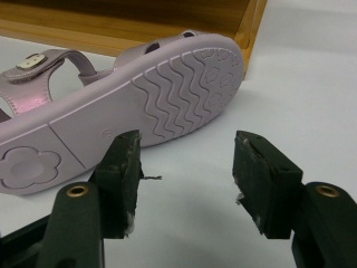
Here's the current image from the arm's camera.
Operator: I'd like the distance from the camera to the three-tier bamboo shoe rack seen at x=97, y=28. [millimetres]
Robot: I'd say 276 millimetres.
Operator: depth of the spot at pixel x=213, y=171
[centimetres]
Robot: Somewhere near 16.3 centimetres.
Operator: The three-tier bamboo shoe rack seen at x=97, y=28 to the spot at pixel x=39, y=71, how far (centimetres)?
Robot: 16.6 centimetres
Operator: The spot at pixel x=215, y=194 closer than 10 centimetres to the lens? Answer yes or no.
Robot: no
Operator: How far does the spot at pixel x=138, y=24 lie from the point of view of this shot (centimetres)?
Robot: Roughly 27.7 centimetres from the viewpoint.
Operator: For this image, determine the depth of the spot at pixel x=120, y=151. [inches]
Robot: Approximately 3.2 inches.
